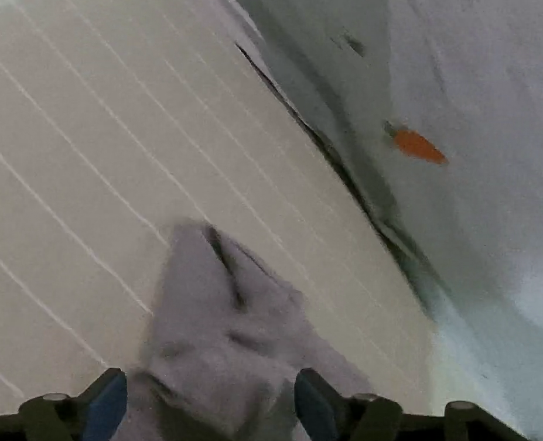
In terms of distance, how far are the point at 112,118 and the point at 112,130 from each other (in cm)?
1.2

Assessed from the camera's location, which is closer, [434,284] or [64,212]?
[64,212]

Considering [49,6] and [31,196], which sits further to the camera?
[49,6]

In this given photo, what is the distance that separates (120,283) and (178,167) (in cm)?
11.5

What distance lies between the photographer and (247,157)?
1.361 ft

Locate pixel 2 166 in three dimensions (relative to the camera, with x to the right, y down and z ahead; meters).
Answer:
(-0.166, -0.039, 0.235)

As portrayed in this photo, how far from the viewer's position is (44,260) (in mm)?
237

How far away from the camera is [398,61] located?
381mm

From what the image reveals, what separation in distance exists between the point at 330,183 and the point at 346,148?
48 millimetres

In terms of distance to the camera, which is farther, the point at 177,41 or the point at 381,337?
the point at 381,337

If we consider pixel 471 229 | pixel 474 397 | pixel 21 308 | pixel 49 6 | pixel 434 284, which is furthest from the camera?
pixel 474 397

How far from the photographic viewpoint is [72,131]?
284 mm

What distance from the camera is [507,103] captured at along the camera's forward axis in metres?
0.369

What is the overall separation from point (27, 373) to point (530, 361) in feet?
2.063

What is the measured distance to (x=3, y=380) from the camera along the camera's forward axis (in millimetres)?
192

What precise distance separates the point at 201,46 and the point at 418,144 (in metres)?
0.241

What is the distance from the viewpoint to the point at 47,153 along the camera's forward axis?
0.862 ft

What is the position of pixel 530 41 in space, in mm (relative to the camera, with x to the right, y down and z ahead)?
(244, -172, 331)

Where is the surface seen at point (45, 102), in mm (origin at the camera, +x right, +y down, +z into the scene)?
(-156, -88, 274)

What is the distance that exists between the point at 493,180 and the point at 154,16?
377 millimetres

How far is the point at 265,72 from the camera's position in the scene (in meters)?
0.482

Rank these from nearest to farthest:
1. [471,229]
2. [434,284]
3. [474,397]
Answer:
[471,229], [434,284], [474,397]

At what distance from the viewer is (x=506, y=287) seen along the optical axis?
47.2 cm
